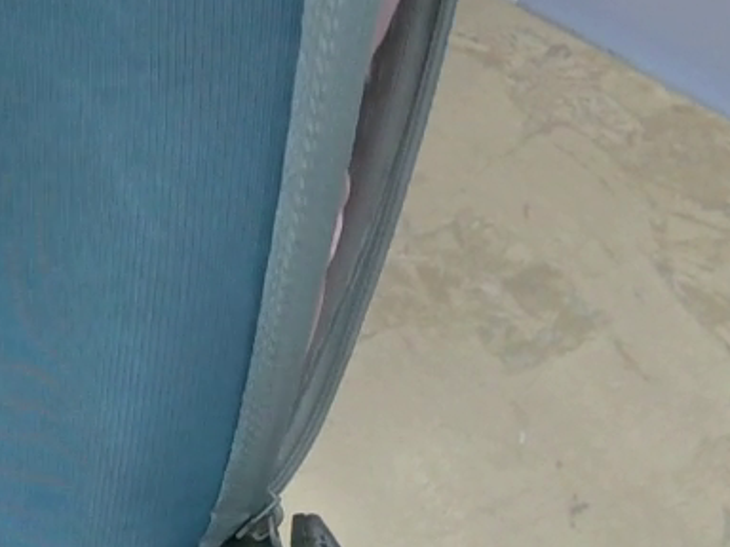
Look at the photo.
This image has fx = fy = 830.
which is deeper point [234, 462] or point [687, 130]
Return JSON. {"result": "point [687, 130]"}
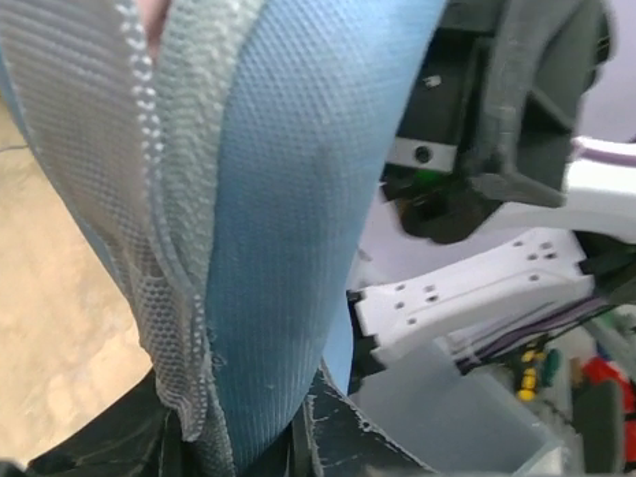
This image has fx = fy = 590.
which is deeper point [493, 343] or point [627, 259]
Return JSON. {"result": "point [493, 343]"}
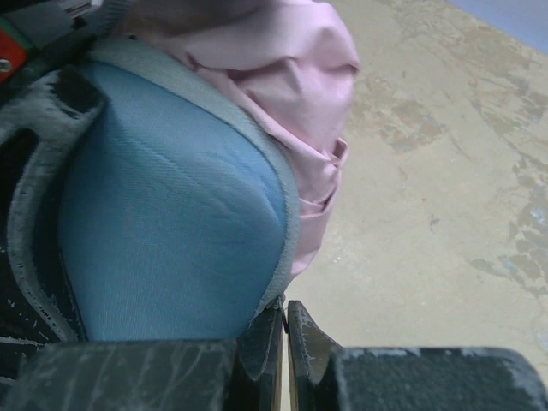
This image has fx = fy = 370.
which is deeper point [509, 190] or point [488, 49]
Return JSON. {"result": "point [488, 49]"}
